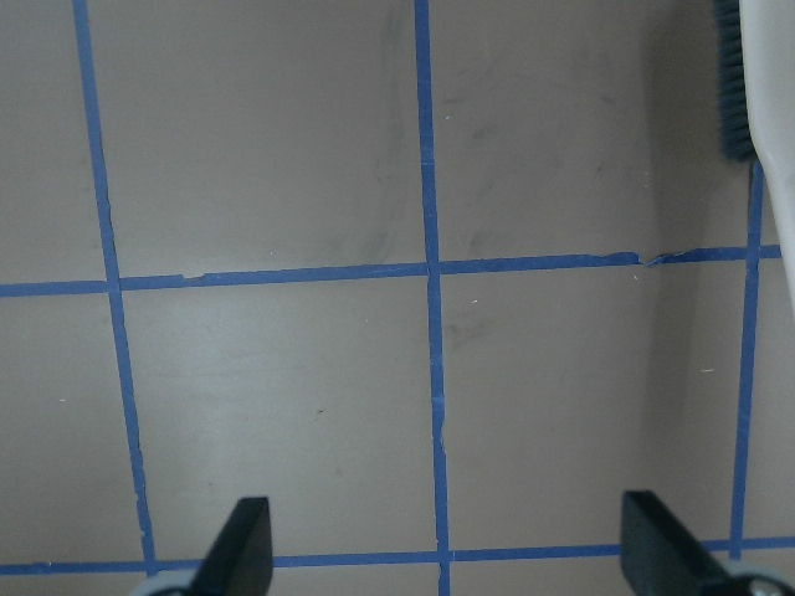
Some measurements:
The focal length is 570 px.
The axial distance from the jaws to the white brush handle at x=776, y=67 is 21.2 centimeters.
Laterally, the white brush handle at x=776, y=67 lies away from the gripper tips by 22.2 centimeters right.
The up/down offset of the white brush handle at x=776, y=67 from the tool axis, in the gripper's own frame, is 18.3 centimeters up.
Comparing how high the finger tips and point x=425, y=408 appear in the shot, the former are lower.
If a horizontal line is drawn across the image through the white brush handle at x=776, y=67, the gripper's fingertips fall below it.
